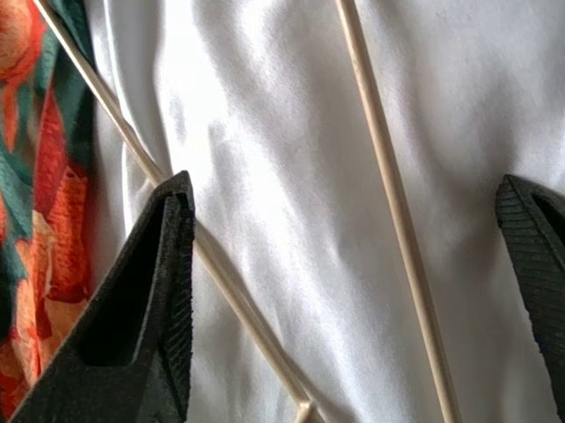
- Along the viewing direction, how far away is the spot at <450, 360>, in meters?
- 0.128m
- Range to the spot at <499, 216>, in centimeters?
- 11.8cm
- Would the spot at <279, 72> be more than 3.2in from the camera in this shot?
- Yes
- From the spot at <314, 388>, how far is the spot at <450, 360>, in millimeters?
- 41mm
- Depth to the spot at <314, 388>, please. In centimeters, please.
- 15.2cm
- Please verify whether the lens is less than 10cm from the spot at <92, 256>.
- No
